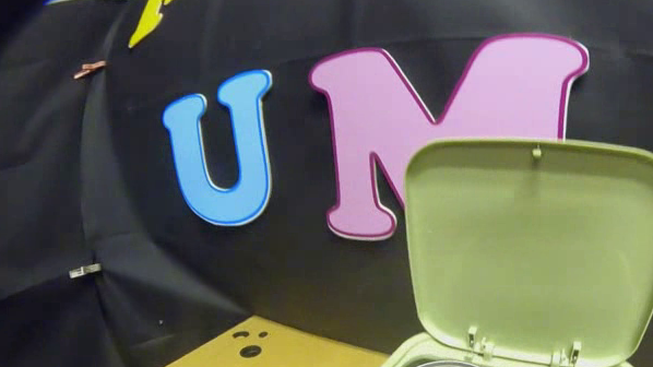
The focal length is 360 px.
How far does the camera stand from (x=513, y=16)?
31.6 centimetres

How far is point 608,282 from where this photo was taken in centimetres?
16.2

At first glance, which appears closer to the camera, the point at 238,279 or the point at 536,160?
the point at 536,160

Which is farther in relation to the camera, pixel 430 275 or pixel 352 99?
pixel 352 99

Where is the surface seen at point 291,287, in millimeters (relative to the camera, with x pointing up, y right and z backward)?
(-229, -78, -676)

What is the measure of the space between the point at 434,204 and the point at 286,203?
373 millimetres

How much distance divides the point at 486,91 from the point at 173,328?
39.87 inches

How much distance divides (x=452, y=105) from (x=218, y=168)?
433mm

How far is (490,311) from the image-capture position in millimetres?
223

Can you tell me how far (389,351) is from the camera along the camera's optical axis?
1.927 feet

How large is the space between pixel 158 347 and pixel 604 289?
1.080 metres

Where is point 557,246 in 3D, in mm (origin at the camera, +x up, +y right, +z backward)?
(-41, 146, -185)

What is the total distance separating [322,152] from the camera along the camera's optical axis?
1.674 ft

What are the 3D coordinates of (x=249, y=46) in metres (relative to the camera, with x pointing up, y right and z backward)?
(0.268, -0.149, -0.546)

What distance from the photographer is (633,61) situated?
0.792 ft

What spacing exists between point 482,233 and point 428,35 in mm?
296

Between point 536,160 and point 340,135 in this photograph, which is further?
point 340,135

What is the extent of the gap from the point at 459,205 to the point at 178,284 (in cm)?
89.4

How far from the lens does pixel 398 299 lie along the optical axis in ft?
1.683

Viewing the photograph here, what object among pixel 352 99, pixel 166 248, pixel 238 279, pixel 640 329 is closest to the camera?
pixel 640 329

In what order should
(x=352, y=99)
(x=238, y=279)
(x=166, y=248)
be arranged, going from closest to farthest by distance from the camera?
(x=352, y=99) < (x=238, y=279) < (x=166, y=248)

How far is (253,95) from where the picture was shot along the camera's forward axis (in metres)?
0.554

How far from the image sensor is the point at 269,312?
31.26 inches
